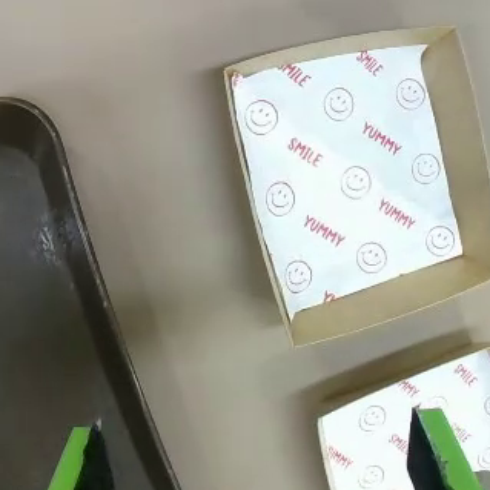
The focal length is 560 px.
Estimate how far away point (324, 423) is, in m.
0.33
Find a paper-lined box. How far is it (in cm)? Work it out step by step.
Pixel: (360, 140)
Opposite edges: (337, 41), (400, 315)
Size in the image = √((400 − 337)² + (315 − 41)²) = 281 px
Actual size ≈ 15.4 cm
Distance = focal length × actual size ÷ size in the image = 560 × 15.4 ÷ 281 = 30.7 cm
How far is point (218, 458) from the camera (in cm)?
31.5
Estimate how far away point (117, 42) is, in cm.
26.8
